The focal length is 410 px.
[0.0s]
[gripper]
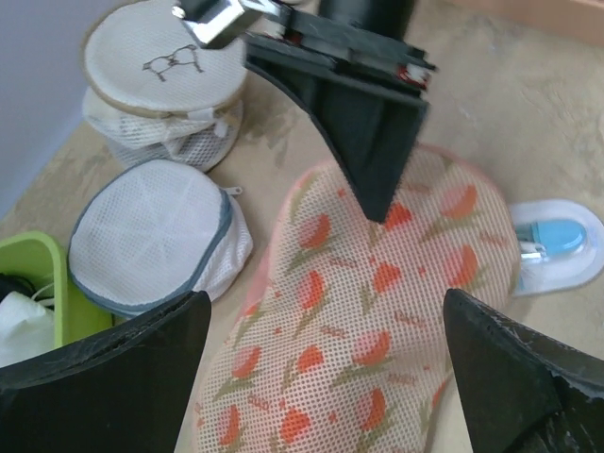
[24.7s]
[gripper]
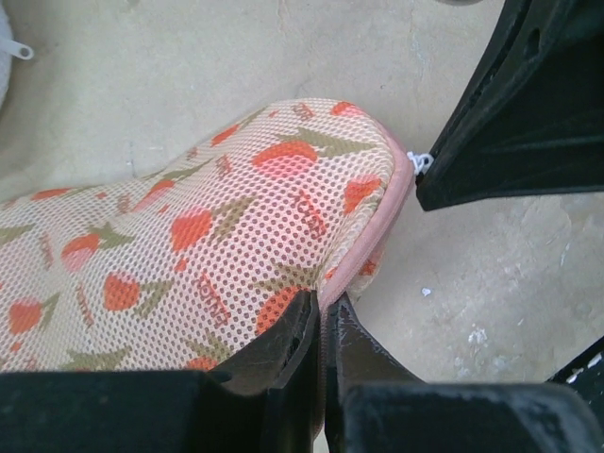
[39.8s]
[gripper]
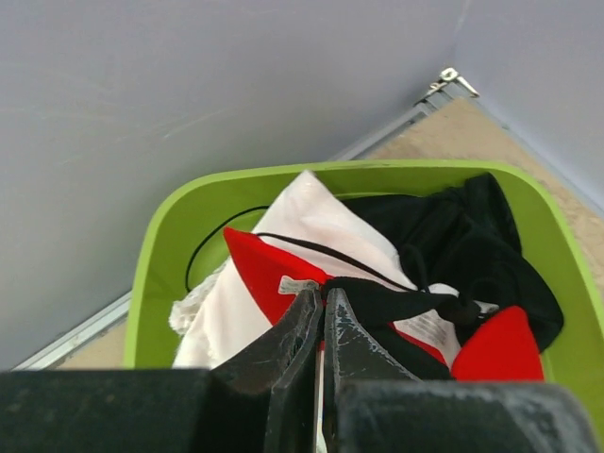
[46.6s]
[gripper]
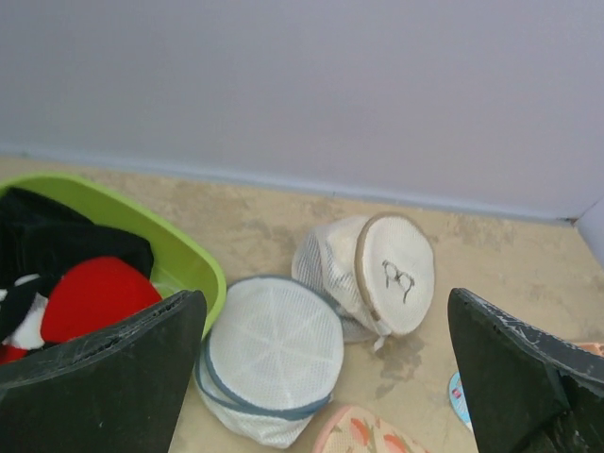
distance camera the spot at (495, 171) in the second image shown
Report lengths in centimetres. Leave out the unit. 15.4
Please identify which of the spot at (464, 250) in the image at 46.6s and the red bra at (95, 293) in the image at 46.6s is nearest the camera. red bra at (95, 293) in the image at 46.6s
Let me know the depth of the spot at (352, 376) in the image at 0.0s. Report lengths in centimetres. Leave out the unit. 27.5
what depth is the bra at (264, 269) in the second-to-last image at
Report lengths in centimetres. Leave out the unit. 16.4
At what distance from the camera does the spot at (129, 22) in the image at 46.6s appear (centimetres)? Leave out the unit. 48.5
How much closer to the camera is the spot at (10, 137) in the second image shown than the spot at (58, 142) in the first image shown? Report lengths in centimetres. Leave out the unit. 34.9
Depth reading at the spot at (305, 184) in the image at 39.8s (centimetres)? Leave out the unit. 30.6
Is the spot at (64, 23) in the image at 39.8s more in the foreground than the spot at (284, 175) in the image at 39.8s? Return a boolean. True
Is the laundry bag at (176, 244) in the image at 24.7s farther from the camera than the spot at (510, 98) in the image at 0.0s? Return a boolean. False
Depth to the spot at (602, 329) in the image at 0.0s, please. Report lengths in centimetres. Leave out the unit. 26.0
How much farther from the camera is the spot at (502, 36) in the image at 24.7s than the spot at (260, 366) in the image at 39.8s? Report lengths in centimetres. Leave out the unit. 5.4
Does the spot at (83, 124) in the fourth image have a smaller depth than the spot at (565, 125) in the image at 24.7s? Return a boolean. False
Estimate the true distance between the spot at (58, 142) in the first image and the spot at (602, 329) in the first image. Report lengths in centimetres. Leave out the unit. 69.6
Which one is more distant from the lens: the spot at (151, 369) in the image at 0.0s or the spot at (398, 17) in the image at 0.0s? spot at (398, 17) in the image at 0.0s
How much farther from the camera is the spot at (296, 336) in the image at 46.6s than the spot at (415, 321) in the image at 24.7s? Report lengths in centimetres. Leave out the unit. 21.2
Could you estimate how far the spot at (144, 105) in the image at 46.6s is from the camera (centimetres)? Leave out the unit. 56.9
